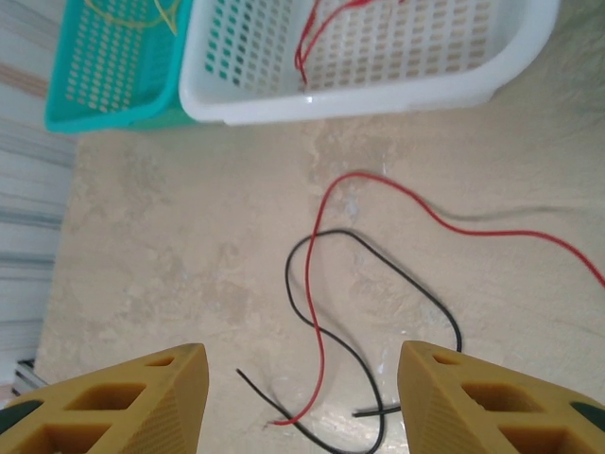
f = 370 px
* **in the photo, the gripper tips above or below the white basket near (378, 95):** below
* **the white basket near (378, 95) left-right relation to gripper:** right
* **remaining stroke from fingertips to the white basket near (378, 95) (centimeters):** 15.0
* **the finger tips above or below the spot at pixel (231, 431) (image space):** above
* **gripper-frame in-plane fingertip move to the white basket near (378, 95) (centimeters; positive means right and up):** [4.1, 4.4]
